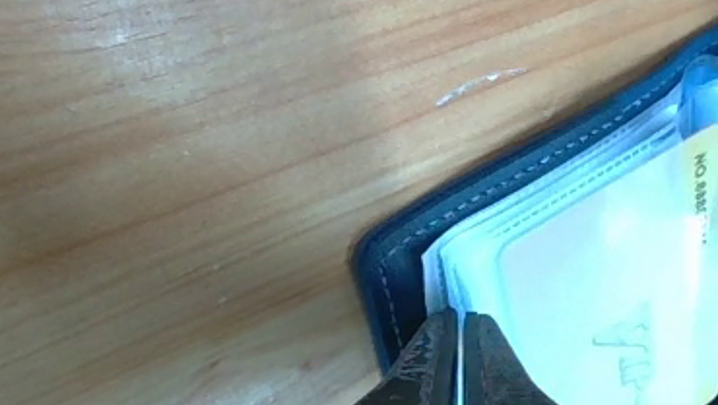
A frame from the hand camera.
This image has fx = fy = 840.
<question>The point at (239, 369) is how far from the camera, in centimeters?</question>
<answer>13.0 cm, roughly.</answer>
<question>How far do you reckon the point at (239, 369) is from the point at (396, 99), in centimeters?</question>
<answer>My estimate is 4.7 cm.</answer>
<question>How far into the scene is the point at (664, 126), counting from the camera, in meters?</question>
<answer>It's about 0.157 m away.</answer>
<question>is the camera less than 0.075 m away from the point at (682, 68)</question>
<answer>No.</answer>
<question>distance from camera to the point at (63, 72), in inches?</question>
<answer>The camera is 3.8 in from the point at (63, 72).</answer>
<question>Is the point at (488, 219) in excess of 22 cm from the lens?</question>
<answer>No.</answer>
